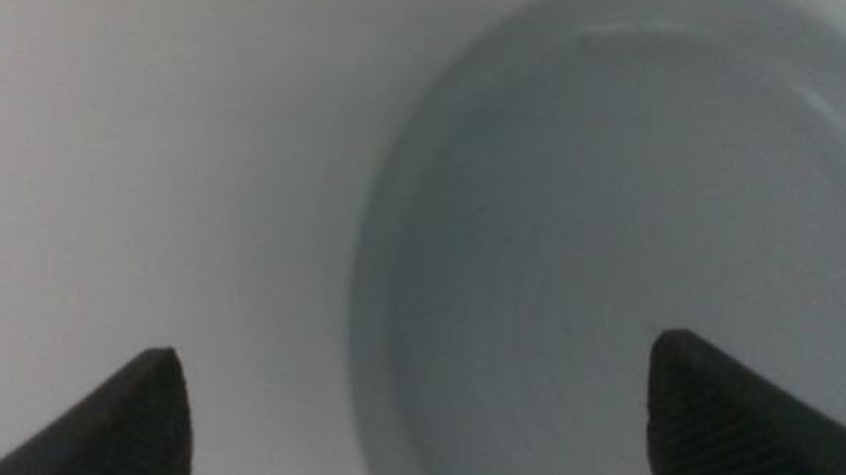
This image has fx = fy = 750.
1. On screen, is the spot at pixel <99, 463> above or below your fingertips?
Below.
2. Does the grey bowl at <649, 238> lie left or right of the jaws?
Right.
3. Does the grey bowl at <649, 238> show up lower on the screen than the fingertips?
No.
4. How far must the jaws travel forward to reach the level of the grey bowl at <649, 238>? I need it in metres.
0.096 metres.
